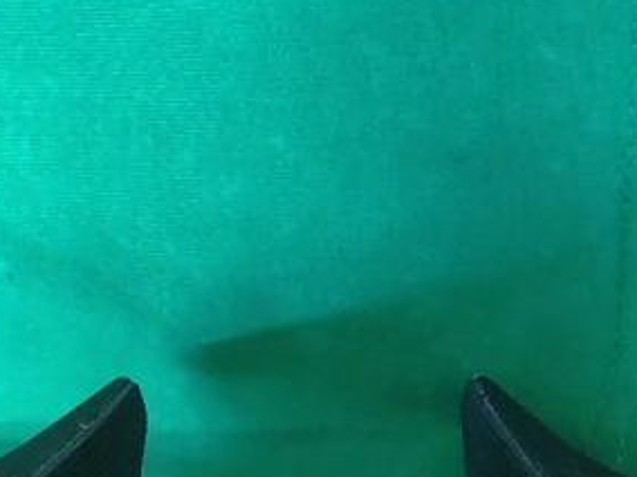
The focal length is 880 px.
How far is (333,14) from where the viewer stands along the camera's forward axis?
0.144 metres

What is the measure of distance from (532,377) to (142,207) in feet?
0.248

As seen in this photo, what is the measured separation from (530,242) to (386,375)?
0.035 m

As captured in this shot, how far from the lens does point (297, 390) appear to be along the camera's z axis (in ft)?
0.530

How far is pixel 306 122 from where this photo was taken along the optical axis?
0.149m

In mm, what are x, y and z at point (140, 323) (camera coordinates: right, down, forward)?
(-34, 17, 170)

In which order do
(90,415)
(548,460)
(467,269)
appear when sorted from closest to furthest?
(548,460) → (90,415) → (467,269)

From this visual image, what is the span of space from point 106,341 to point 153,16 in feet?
0.208

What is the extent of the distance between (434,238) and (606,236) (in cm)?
2.8

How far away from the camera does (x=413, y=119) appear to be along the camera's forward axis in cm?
14.4

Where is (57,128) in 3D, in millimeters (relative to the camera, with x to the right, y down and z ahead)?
(-48, -20, 163)

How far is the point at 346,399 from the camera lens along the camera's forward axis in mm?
159

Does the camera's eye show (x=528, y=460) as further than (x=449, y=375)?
No

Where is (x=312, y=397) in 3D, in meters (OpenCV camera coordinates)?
(-0.001, 0.029, 0.161)

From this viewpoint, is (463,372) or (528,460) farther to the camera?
(463,372)

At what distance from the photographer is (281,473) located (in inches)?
6.52

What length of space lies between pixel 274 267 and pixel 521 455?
0.213ft

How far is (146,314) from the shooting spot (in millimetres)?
169

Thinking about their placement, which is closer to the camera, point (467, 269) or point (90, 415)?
point (90, 415)

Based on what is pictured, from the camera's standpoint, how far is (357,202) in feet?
0.491

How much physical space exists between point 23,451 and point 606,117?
0.097 m

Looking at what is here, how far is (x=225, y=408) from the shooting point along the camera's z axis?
168 mm

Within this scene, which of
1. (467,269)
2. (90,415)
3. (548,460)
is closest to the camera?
(548,460)
